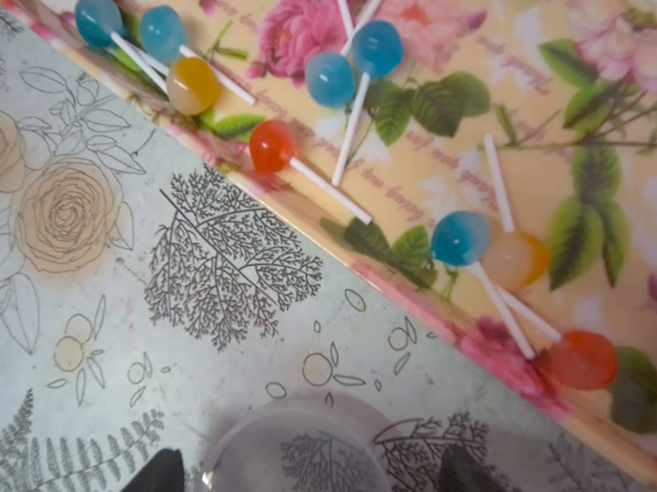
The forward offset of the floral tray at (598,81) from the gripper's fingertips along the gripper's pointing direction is 0.05 meters.
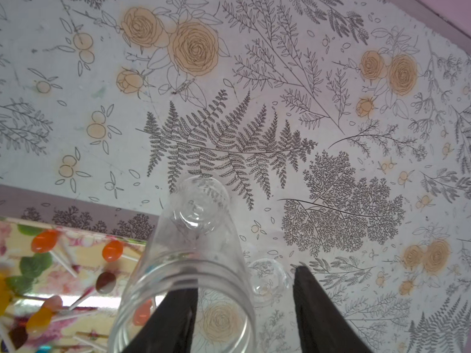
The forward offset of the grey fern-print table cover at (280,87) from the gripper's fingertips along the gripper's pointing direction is 0.14 meters.
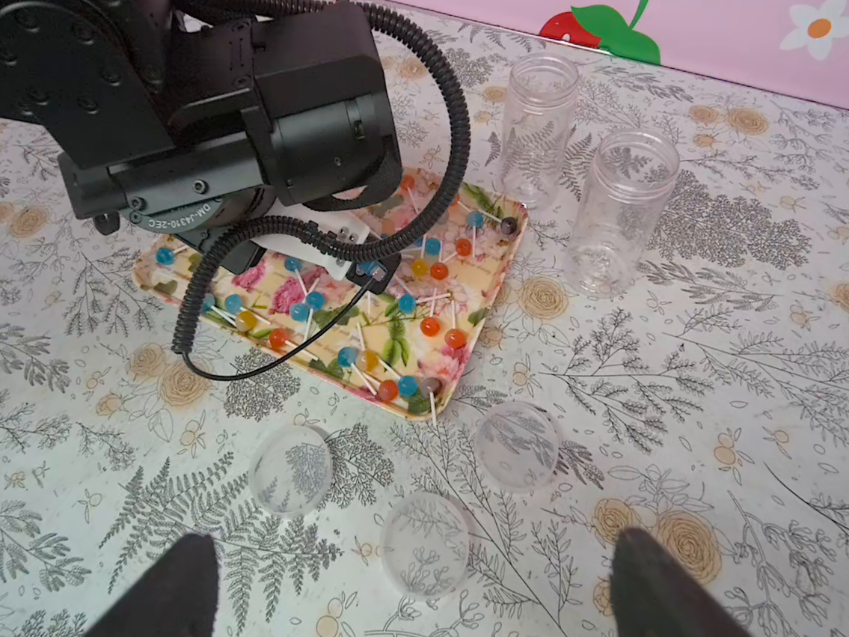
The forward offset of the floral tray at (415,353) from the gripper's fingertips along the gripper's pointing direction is 0.26 meters.
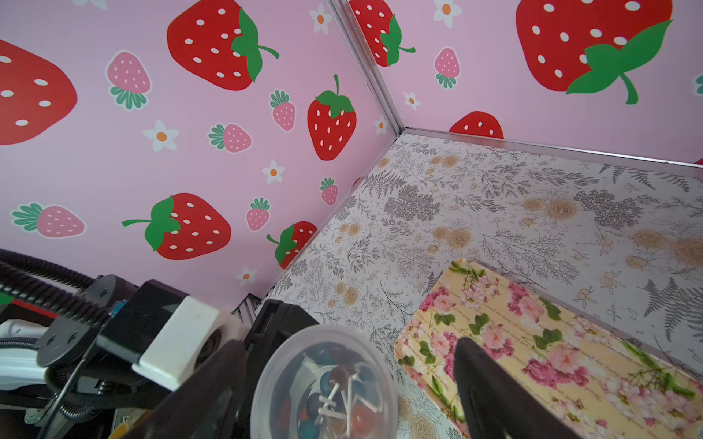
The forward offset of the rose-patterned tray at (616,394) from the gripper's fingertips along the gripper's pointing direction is 0.11 meters.
